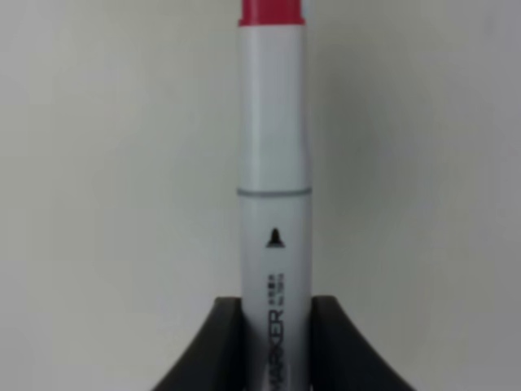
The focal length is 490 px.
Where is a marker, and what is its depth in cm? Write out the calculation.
Location: (275, 166)
Endpoints: (239, 195), (310, 195)
Apparent size = 310 − 239 = 71 px
Real size ≈ 1.4 cm
Depth = focal length × real size / apparent size = 490 × 1.4 / 71 = 9.7 cm
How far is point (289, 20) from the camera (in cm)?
9.4
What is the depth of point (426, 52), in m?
0.147
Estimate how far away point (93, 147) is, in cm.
15.6
